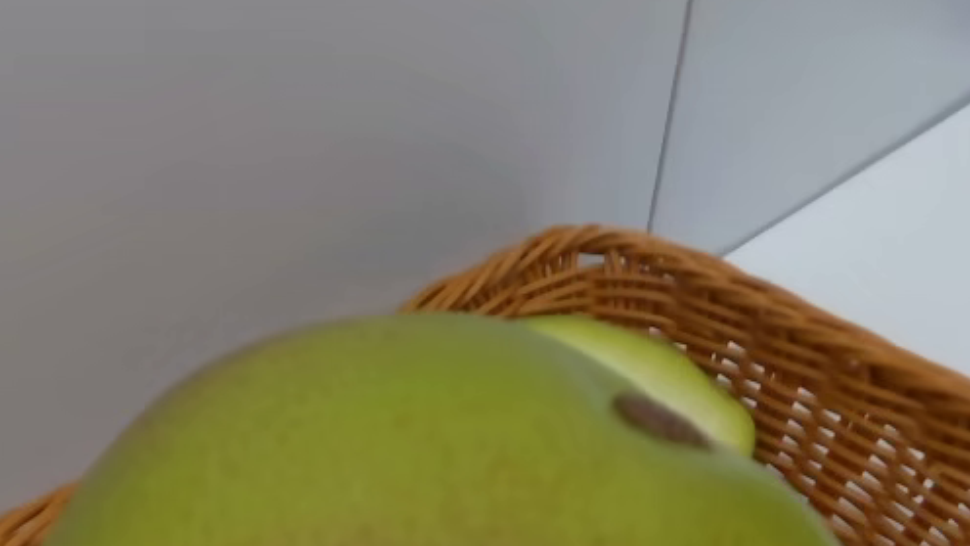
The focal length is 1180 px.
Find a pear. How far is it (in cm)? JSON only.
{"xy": [650, 361], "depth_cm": 28.6}
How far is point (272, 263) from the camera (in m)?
0.273
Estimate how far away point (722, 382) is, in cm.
30.7
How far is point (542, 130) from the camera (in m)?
0.310
